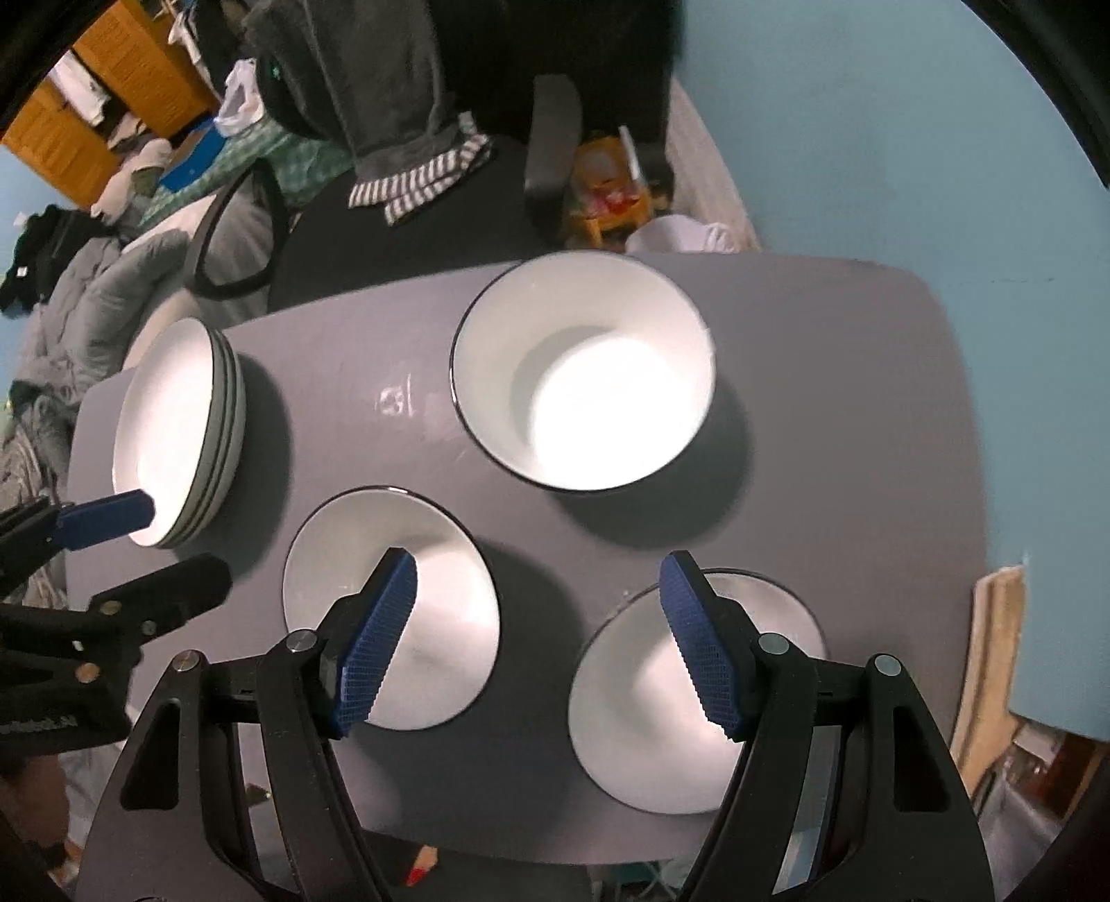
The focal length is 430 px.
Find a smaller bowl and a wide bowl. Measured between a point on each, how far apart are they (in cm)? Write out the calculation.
Smaller bowl: pixel (583, 370), depth ~ 22.3 cm
Wide bowl: pixel (645, 740), depth ~ 17.1 cm
Difference across the image ~ 18.7 cm
Depth difference = 22.3 - 17.1 = 5.2 cm
Distance = sqrt(difference across the image**2 + depth difference**2) = sqrt(18.7**2 + 5.2**2) = 19.4 cm
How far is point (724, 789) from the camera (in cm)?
12.9
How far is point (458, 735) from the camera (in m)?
0.200
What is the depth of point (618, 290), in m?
0.193
